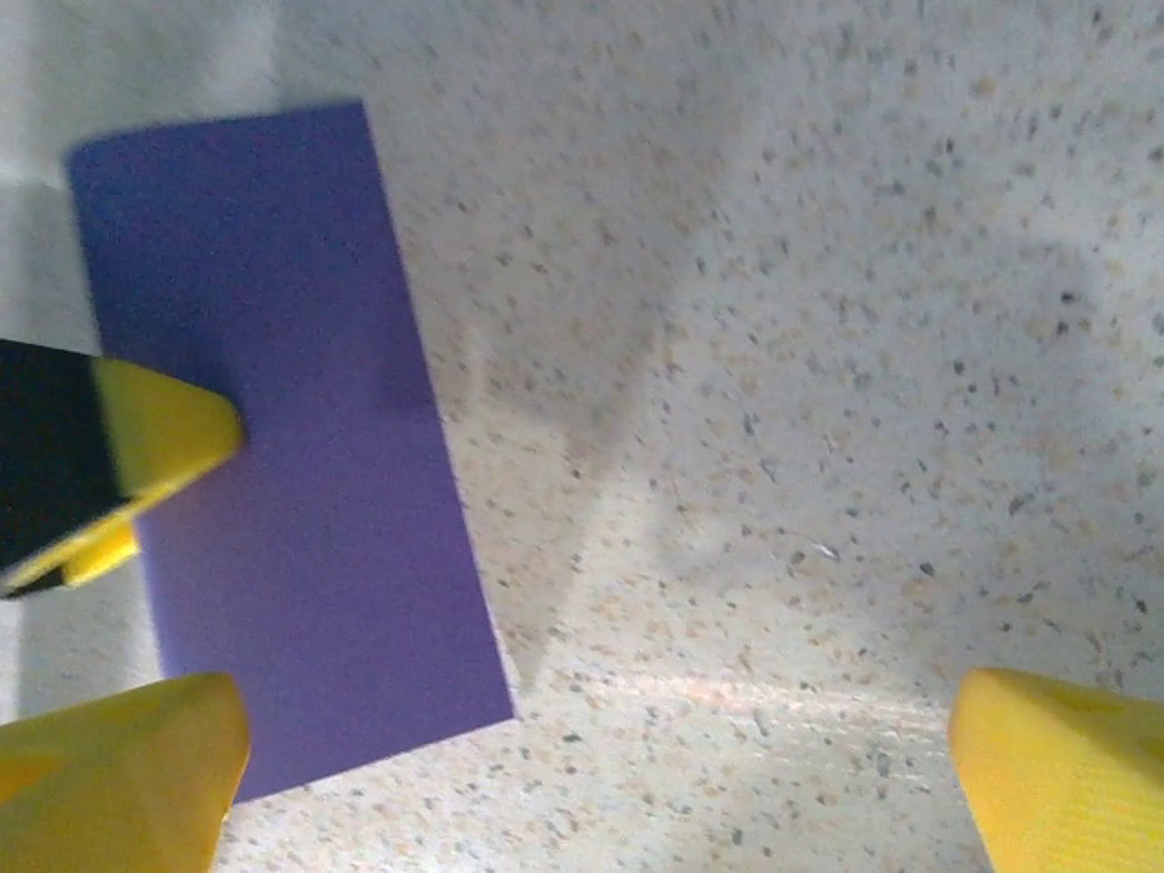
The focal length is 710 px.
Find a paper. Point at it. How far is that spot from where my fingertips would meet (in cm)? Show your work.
Where the fingertips would meet: at (595, 708), depth ≈ 9.3 cm
Paper: at (310, 510), depth ≈ 19.8 cm
Forward = object depth - fingertip depth = 19.8 - 9.3 = 10.5 cm
Right of the fingertips ≈ -7.8 cm
Down from the fingertips ≈ -1.6 cm
Straight-line distance = √(forward² + right² + down²) = √(10.5² + (-7.8)² + (-1.6)²) = 13.2 cm
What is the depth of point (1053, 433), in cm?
13.0
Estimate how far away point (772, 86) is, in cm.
15.2
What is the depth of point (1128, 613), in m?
0.126
